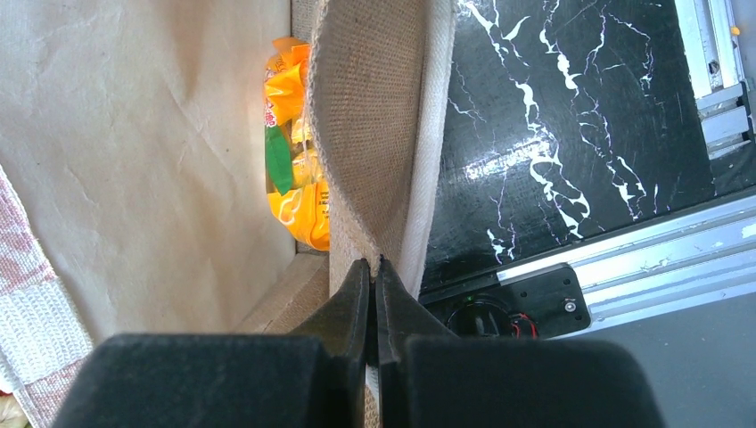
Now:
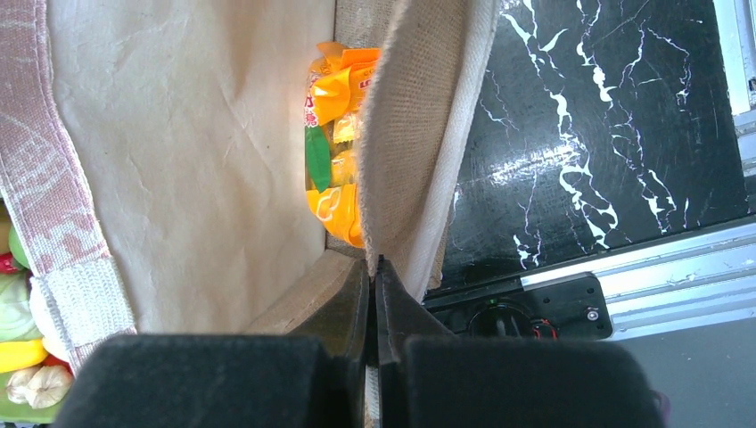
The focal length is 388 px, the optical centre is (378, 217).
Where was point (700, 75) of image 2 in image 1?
[662, 59]
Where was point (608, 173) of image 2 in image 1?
[578, 162]
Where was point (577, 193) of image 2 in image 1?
[548, 183]
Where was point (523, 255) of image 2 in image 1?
[498, 249]
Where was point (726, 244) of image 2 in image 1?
[695, 228]
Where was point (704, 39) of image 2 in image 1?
[664, 23]
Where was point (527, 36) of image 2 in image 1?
[489, 24]
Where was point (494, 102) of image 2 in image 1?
[459, 95]
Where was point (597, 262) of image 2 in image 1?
[572, 253]
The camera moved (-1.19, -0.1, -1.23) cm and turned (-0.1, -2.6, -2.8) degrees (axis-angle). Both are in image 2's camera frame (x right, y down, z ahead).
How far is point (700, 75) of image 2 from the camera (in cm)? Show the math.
Same point in image 1: (662, 59)
Lens distortion: small
Without the rotation = (662, 59) rotated by (0.1, 2.6, 2.8) degrees = (698, 68)
Disparity in y = 68 - 75 = -7 px, too small to triangulate
Depth by eye ≈ 29.7 cm
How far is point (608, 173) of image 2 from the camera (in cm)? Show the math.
Same point in image 1: (578, 162)
Lens distortion: small
Without the rotation = (578, 162) rotated by (0.1, 2.6, 2.8) degrees = (603, 170)
Disparity in x = 603 - 608 = -5 px, too small to triangulate
Depth by eye ≈ 33.2 cm
